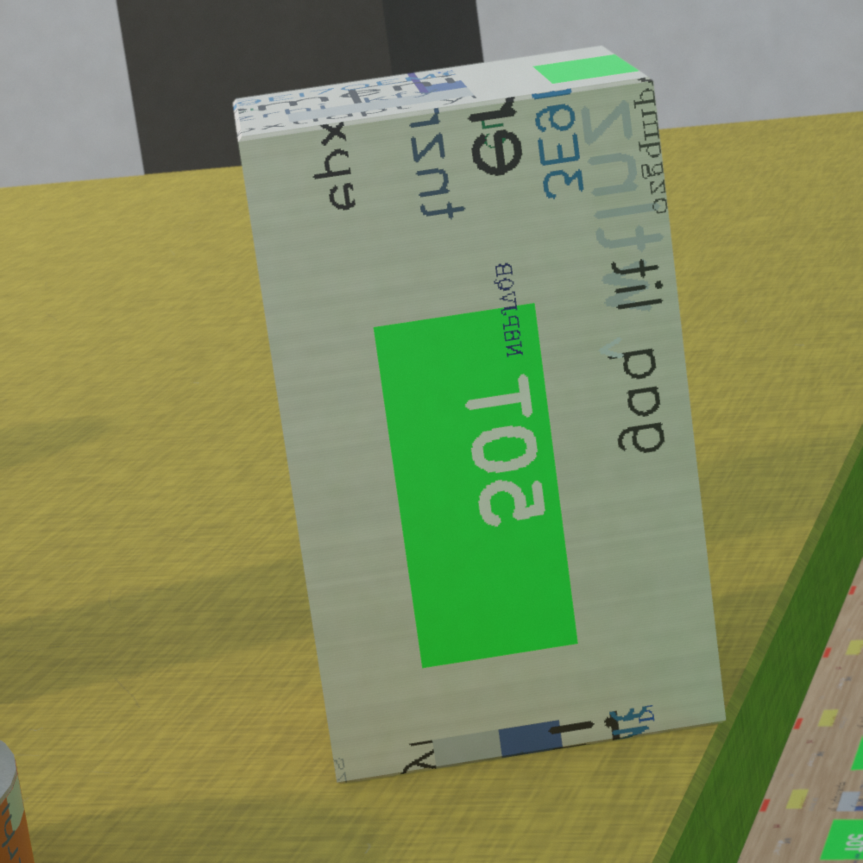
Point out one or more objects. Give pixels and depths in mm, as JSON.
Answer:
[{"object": "box", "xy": [484, 408], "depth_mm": 521}]

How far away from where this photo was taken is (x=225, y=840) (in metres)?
0.52

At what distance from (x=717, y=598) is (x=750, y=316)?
287 mm

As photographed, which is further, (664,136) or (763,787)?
(664,136)

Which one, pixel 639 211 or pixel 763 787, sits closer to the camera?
pixel 639 211

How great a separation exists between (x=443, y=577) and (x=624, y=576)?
0.119 feet

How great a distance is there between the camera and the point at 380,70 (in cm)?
188.2

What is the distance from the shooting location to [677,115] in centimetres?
361.8

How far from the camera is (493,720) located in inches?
21.13

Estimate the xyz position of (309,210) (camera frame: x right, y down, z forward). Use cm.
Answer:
(-2.3, -4.2, 50.8)

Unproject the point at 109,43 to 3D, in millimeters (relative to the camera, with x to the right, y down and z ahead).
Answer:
(-410, -493, 3390)

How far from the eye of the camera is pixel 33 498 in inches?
31.00

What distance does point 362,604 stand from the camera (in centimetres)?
52.8

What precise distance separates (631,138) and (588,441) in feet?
0.20

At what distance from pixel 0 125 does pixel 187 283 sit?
2357 mm

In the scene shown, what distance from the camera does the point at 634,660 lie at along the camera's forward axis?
1.759 ft

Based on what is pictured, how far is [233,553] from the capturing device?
705mm

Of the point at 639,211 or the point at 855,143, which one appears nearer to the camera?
the point at 639,211
